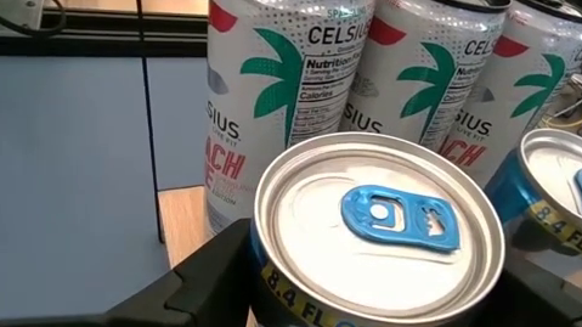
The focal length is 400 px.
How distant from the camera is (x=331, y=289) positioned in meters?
0.07

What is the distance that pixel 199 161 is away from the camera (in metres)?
0.32

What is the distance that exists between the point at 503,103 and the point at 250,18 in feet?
0.41

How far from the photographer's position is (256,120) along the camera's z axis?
14.8 cm

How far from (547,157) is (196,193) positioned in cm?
18.3

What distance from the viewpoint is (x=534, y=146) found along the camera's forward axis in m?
0.12

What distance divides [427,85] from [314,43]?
54 millimetres

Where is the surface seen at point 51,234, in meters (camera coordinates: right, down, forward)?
(-0.150, 0.045, 0.256)

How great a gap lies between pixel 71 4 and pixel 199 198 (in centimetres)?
31.0

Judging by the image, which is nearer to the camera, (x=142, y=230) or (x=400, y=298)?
(x=400, y=298)

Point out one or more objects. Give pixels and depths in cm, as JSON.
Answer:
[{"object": "slim blue-and-silver can", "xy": [374, 259], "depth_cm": 7.6}]

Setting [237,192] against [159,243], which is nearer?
[237,192]

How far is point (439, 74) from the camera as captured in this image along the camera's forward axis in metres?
0.15

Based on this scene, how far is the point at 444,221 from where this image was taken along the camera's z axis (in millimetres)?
83

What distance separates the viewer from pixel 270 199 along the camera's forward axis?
8.3 cm

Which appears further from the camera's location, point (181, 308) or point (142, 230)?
point (142, 230)

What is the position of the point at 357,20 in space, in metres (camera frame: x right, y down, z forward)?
(0.023, -0.048, 0.133)

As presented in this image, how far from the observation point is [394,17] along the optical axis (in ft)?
0.48
